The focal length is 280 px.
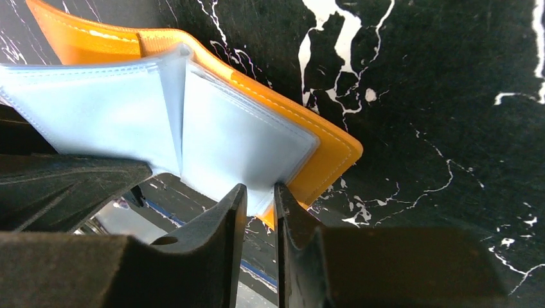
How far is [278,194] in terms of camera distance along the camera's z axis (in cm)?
12.7

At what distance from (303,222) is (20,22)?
267mm

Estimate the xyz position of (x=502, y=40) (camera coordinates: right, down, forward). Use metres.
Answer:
(0.055, -0.028, 0.067)

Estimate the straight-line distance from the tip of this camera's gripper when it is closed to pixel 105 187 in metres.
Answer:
0.086

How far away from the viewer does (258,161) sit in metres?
0.132

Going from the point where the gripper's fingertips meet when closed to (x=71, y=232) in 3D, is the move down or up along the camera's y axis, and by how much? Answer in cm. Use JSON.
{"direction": "down", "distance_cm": 2.4}

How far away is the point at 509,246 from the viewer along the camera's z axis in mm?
100

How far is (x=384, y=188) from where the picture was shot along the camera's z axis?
116mm

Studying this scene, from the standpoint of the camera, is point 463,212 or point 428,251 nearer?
point 428,251

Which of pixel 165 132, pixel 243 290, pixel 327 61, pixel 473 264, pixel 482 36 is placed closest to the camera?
pixel 473 264

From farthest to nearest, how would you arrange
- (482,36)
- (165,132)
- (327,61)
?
(165,132) > (327,61) > (482,36)

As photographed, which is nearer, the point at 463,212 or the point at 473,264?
the point at 473,264

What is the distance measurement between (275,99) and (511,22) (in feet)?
0.226

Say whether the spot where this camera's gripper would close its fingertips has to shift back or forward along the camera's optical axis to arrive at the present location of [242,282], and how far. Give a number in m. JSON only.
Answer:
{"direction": "forward", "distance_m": 0.166}

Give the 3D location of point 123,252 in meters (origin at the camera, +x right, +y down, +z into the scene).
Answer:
(-0.020, 0.013, 0.037)

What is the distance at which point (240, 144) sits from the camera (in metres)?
0.128

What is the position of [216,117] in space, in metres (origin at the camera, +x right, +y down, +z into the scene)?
(-0.025, -0.017, 0.123)

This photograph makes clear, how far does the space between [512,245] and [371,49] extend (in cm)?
8.7

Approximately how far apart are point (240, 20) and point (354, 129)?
0.060 metres

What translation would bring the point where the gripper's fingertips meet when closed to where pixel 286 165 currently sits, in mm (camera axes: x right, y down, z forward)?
(14, -14, -24)

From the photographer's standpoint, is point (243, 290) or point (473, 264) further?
point (243, 290)

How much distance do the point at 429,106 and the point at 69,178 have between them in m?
0.157

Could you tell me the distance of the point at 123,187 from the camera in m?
0.163

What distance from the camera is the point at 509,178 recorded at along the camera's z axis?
3.37 inches

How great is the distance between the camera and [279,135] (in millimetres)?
114

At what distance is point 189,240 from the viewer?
0.073 m

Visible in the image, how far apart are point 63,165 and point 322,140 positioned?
0.391ft
